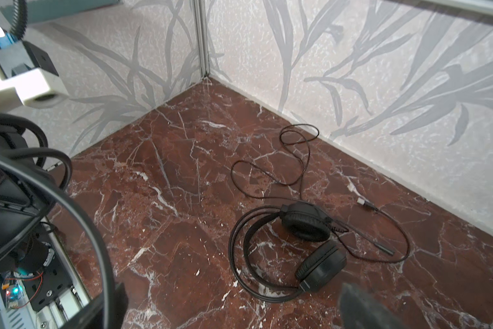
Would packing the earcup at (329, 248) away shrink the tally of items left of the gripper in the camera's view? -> no
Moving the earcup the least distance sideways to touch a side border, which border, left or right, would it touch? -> right
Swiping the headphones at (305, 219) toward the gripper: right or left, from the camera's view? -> left
